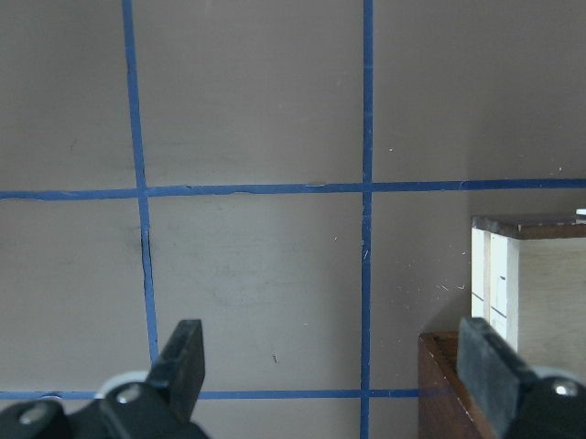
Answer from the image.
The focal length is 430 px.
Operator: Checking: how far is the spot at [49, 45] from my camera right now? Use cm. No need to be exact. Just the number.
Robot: 43
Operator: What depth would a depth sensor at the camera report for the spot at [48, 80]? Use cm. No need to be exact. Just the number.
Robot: 44
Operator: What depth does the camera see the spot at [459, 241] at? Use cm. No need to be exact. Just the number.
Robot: 46
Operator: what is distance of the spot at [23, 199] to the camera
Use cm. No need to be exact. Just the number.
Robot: 46
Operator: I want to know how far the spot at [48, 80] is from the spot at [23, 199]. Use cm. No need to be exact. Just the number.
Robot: 13
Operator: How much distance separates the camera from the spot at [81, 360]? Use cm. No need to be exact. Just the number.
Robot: 49
